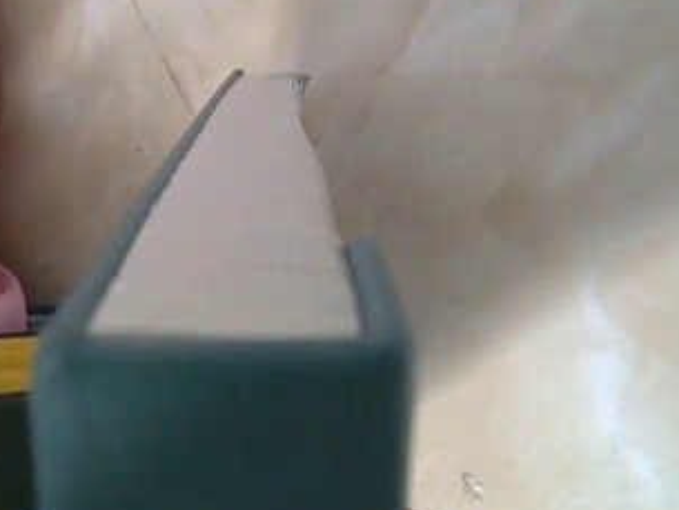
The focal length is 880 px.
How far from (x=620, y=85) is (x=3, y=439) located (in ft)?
0.401

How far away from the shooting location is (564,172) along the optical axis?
166mm

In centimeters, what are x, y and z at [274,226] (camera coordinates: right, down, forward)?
(-0.5, -0.2, 6.7)

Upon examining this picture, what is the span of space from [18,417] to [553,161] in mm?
106

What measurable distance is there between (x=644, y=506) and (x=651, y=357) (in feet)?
0.092

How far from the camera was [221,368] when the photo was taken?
0.047 meters

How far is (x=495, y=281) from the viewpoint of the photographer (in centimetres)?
17.7

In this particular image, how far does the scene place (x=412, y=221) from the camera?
7.24 inches

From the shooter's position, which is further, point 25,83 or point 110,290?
point 25,83

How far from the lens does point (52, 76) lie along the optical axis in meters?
0.235

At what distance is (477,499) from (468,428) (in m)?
0.015

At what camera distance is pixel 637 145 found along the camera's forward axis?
15.9cm

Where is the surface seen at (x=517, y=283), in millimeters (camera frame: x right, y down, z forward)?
(34, 5, 174)

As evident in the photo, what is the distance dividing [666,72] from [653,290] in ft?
0.125

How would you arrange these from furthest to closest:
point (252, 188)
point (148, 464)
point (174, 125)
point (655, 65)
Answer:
point (174, 125), point (655, 65), point (252, 188), point (148, 464)

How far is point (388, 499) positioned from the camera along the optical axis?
50mm

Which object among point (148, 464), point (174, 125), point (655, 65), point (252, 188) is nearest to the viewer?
point (148, 464)

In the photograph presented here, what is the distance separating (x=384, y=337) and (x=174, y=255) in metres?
0.019

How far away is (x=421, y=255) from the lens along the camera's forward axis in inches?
7.25

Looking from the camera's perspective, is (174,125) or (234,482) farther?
(174,125)

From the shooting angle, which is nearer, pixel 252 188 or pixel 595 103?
pixel 252 188

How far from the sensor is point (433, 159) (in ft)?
0.588

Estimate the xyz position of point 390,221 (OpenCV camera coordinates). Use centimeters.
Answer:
(1.0, -0.7, 18.7)
